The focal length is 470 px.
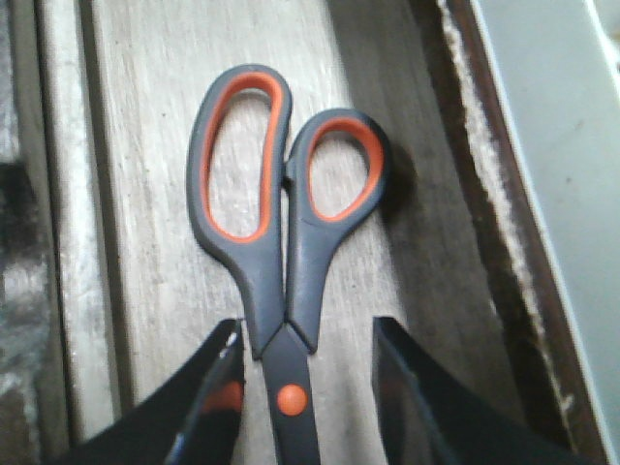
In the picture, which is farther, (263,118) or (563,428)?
(263,118)

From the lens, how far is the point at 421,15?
142 millimetres

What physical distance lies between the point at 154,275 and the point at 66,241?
43 millimetres

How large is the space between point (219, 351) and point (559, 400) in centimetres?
7.5

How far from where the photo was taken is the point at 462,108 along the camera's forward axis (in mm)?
123

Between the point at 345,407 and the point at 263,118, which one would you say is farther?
the point at 263,118

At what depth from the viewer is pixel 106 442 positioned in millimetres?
67

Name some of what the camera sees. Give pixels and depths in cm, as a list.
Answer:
- scissors (284,282): 16.2 cm
- drawer (145,195): 16.2 cm

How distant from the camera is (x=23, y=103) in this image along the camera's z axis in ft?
0.334

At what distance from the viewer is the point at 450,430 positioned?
69 mm

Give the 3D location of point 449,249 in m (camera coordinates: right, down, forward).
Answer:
(0.045, 0.009, 0.158)

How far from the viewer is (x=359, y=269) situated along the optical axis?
6.84 inches

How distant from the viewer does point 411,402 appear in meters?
0.086

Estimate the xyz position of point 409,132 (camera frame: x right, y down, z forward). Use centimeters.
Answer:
(3.4, -3.2, 16.8)

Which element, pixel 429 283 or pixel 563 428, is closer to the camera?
pixel 563 428

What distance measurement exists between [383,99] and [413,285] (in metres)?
0.070

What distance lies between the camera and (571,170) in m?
0.106

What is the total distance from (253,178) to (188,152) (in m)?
0.025
